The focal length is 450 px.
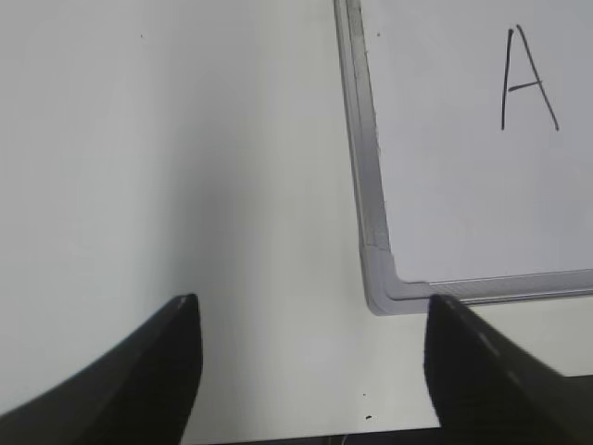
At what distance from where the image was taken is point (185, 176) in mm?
325

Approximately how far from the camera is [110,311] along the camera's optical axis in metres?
0.307

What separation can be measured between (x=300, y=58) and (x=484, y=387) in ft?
0.964

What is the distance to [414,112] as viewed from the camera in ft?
1.075

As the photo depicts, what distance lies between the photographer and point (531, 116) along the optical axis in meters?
0.326

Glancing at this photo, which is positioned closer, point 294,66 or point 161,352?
point 161,352

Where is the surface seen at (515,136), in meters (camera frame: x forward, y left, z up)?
(0.323, -0.154, 0.050)

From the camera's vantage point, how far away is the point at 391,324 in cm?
30.3

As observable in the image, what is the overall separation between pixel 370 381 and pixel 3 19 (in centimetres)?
37.7

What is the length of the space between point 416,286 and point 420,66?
0.158 meters

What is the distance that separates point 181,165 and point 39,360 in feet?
0.517

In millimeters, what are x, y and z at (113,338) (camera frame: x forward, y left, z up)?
(303, 121, -87)

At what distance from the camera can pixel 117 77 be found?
340mm

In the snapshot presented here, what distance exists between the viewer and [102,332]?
0.998ft

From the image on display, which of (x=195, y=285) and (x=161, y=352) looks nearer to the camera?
(x=161, y=352)

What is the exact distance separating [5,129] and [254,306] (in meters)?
0.221

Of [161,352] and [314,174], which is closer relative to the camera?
[161,352]

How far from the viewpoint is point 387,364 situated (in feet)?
0.978

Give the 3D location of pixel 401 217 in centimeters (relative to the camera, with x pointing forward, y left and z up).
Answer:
(31.3, -7.2, -0.7)

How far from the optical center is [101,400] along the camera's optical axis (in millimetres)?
73

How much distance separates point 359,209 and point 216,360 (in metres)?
0.138
